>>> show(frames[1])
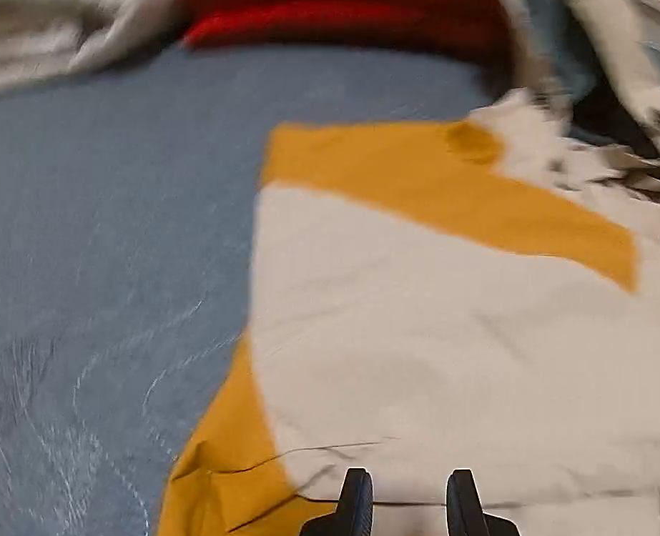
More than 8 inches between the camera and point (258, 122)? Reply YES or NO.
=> YES.
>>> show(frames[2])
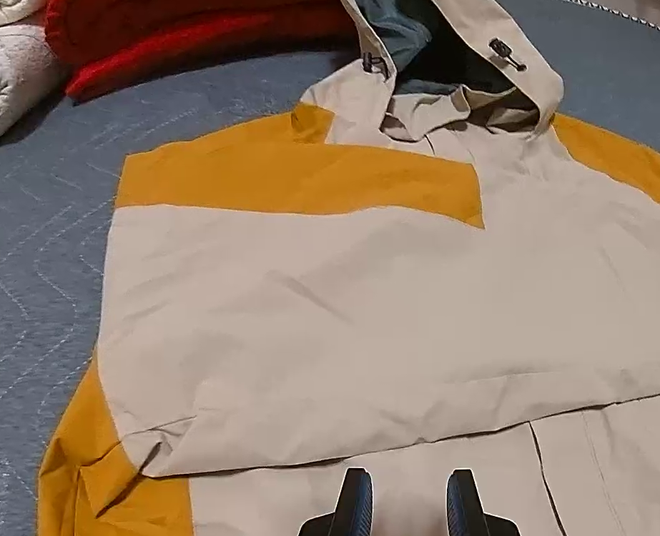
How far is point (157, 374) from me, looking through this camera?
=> 8.9 inches.
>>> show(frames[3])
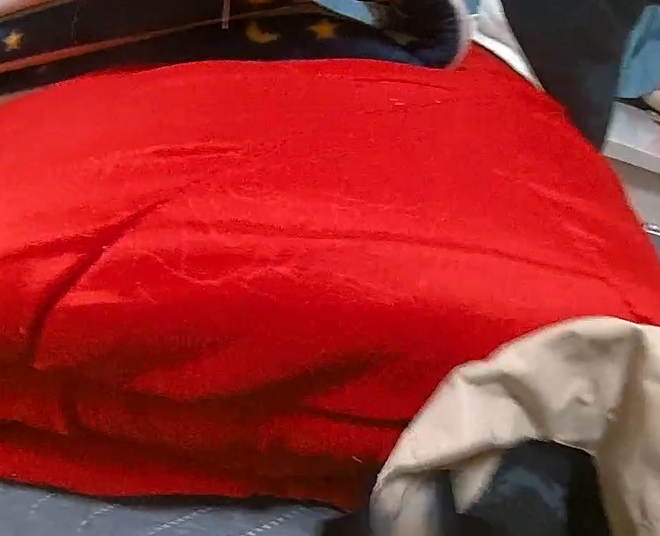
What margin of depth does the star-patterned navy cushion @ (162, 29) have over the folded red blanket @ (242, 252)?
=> 3.4 inches.
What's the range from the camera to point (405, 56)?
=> 8.7 inches.
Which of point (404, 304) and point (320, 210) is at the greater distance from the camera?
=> Point (320, 210).
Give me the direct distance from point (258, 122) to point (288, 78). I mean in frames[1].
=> 4.2 inches.
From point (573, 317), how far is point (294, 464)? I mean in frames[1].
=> 8.0 inches.
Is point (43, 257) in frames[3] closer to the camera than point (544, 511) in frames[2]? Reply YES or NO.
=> YES.
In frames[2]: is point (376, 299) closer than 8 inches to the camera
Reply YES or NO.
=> NO.
